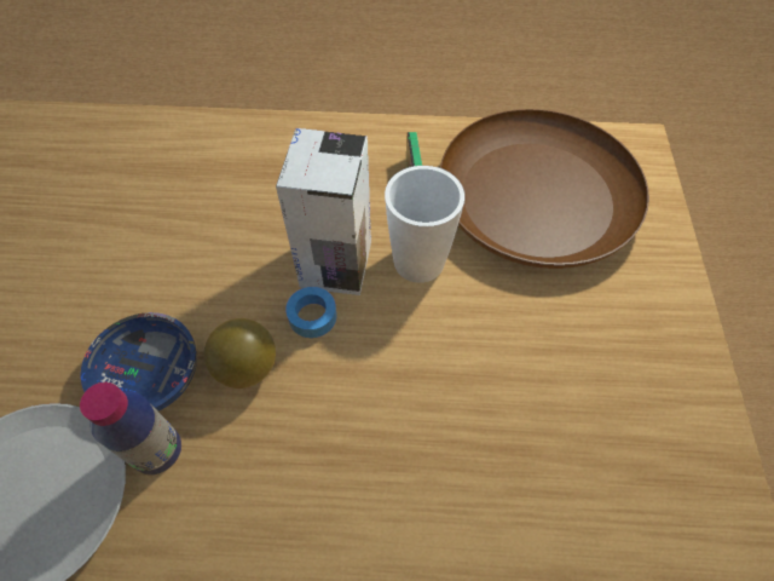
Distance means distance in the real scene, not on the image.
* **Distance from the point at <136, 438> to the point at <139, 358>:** 0.144 m
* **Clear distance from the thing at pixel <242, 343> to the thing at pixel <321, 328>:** 0.028 m
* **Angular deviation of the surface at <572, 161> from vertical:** 89 degrees
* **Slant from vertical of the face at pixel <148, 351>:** 90 degrees
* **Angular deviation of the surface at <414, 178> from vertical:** 3 degrees
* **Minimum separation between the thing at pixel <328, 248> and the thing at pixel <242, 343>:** 0.072 m
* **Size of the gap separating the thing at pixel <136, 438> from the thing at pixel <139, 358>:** 0.004 m
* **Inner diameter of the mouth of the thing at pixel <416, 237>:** 0.068 m
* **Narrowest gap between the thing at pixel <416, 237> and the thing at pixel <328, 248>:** 0.020 m
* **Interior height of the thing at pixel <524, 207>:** 0.030 m
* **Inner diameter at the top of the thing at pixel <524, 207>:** 0.238 m
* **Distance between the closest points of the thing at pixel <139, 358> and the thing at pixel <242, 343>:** 0.012 m
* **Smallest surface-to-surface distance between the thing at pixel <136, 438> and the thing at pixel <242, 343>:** 0.055 m
